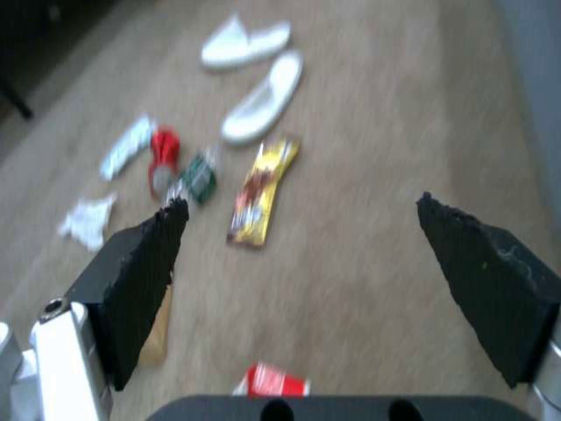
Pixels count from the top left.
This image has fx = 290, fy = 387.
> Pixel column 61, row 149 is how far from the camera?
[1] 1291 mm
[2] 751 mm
[2]
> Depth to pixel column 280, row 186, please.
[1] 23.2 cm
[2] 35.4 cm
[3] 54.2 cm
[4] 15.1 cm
[3]
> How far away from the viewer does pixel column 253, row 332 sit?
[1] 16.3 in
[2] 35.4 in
[1]
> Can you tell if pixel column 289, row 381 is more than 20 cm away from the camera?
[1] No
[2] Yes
[2]
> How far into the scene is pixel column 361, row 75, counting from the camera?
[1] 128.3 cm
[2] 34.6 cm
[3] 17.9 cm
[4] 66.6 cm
[4]
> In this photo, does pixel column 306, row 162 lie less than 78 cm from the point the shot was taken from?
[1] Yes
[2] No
[1]
